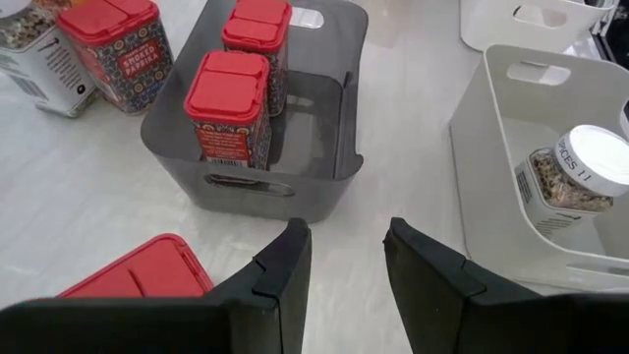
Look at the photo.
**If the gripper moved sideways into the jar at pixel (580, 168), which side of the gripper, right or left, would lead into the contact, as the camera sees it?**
Right.

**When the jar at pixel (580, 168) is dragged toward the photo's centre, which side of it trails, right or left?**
Right.

